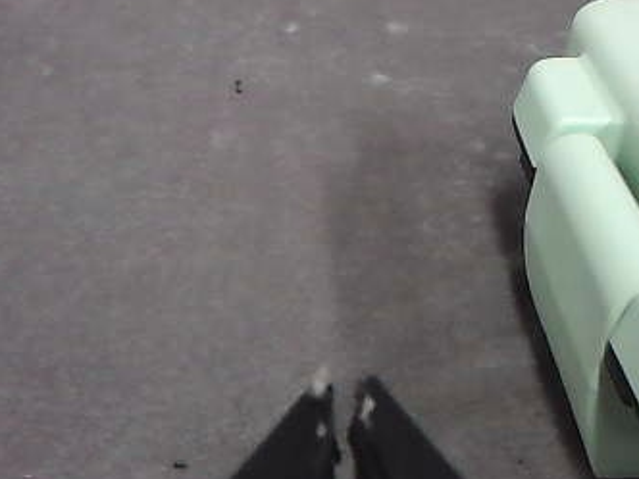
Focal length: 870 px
- Determine whether point x=326, y=124 is located at a distance greater than 210 millimetres from the camera.
a) Yes b) No
- a) Yes
- Determine whether point x=414, y=183 is located at a distance greater than 700 millimetres from the camera.
a) Yes b) No
- b) No
- Determine whether point x=137, y=445 is located at a distance greater than 100 millimetres from the camera.
a) Yes b) No
- a) Yes
- Determine whether point x=237, y=2 is located at a distance greater than 310 millimetres from the camera.
a) Yes b) No
- a) Yes
